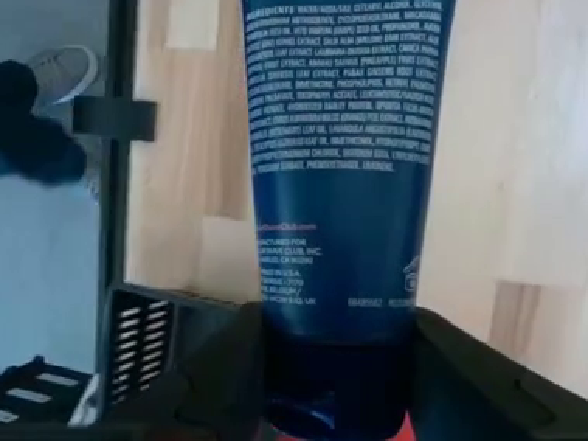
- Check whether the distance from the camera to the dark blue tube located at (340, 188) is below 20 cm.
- yes
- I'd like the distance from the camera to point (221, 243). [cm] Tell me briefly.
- The camera sees point (221, 243) at a depth of 31.5 cm.
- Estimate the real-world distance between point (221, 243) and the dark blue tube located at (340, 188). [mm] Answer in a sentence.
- Measured in 3D, the distance from point (221, 243) to the dark blue tube located at (340, 188) is 233 mm.
